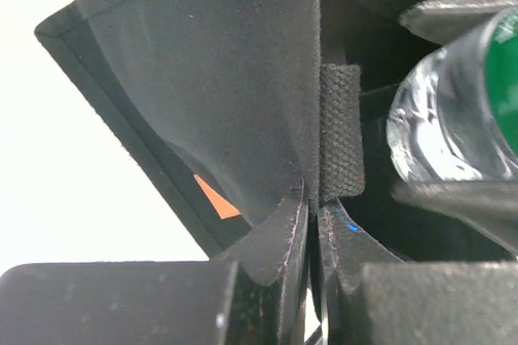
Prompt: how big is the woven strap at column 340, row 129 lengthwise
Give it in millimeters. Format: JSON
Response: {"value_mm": 39}

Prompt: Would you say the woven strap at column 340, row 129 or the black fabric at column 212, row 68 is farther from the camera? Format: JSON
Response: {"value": "black fabric"}

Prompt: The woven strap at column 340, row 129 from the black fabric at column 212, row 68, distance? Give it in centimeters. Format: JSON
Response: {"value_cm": 5.9}

